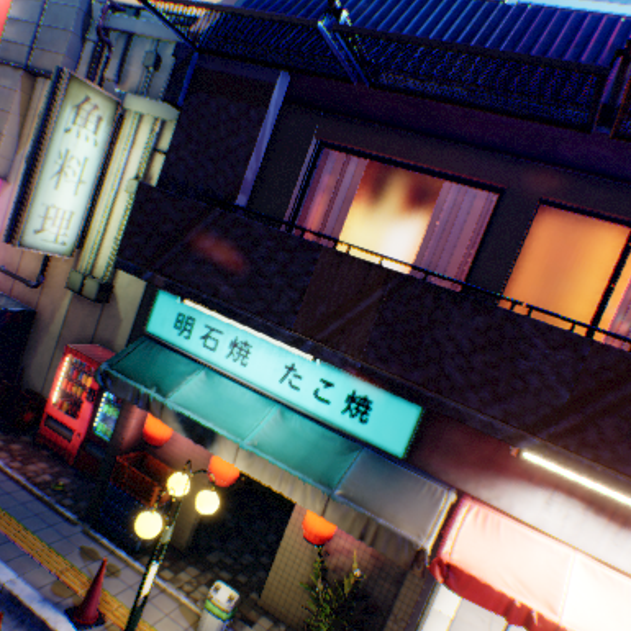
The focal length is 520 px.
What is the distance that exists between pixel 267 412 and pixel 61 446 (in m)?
5.28

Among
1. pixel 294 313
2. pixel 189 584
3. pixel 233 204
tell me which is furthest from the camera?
pixel 189 584

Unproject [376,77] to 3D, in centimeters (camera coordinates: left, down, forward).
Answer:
(-63, -253, 567)

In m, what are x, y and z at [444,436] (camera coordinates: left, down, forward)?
(-1.57, 1.49, 6.44)

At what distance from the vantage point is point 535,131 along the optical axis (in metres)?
5.68

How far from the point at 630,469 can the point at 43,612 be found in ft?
22.3

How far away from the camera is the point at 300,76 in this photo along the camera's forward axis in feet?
21.5

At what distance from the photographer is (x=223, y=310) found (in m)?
6.48

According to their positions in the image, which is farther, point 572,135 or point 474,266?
point 474,266

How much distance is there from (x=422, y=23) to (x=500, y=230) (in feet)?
8.73

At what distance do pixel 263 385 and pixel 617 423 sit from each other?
4283 mm

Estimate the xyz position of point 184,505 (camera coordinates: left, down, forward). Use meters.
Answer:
(2.20, 3.17, 8.60)

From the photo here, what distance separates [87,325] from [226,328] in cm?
504

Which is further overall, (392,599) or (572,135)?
(392,599)

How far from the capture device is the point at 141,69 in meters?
10.9

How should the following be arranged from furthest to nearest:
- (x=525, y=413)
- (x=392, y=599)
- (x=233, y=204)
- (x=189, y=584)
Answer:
(x=189, y=584) → (x=392, y=599) → (x=233, y=204) → (x=525, y=413)

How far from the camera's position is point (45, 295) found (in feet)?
38.2

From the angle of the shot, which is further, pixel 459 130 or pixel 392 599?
pixel 392 599

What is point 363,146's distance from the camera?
731 centimetres

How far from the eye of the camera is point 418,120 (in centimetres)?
661

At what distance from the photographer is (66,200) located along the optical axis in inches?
408

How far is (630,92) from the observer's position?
4.21 meters

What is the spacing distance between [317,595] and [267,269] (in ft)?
16.1
